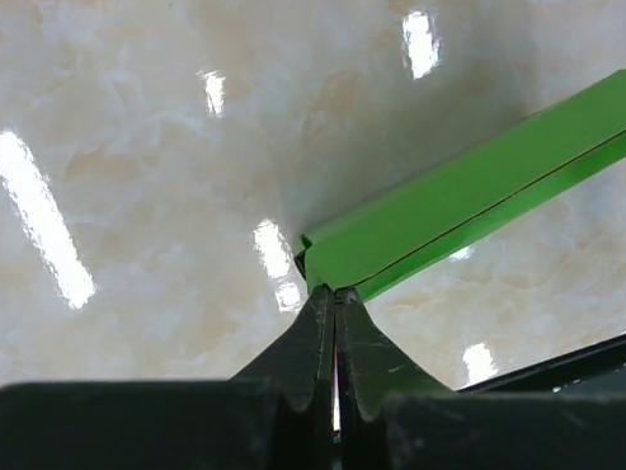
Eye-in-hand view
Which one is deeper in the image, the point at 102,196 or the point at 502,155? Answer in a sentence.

The more distant is the point at 102,196.

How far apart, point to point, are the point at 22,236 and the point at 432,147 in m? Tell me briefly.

Best guess: 0.193 meters.

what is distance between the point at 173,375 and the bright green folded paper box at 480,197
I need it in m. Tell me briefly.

About 0.183 meters.

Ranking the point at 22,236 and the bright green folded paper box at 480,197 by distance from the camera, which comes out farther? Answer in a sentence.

It's the point at 22,236.

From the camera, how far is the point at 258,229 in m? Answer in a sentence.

Its depth is about 0.239 meters.

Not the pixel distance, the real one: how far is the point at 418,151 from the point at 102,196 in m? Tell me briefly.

0.147 meters or so.

